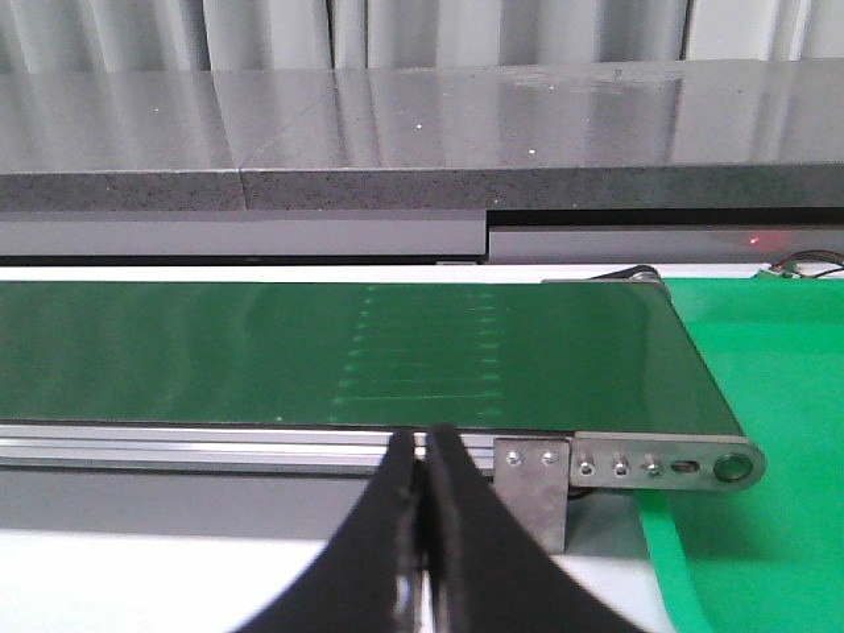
[INFO] wrist-cam fingertip alignment to the green conveyor belt near (748, 561): 15 cm to the right; 15 cm down
[INFO] remaining TCP advance to the green conveyor belt near (748, 561): 15 cm
